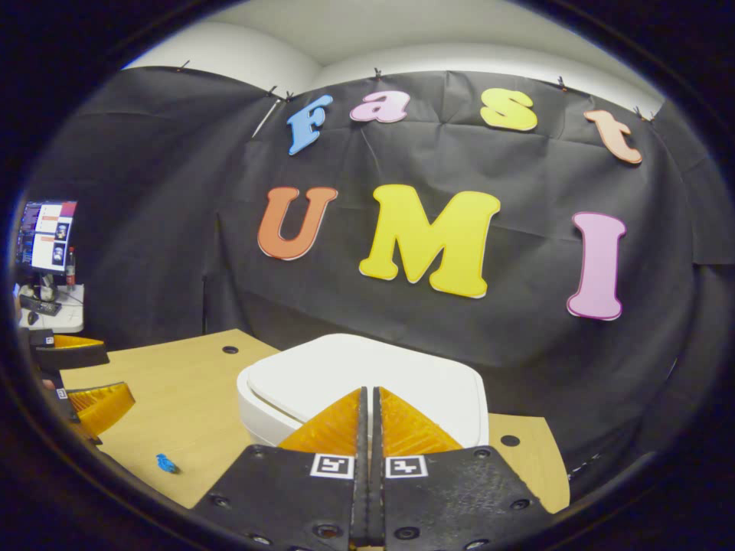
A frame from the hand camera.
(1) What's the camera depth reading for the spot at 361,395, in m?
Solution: 0.132 m
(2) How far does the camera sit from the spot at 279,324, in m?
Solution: 0.765 m
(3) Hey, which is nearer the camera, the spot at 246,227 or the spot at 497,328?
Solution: the spot at 497,328
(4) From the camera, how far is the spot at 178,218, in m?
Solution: 0.736 m
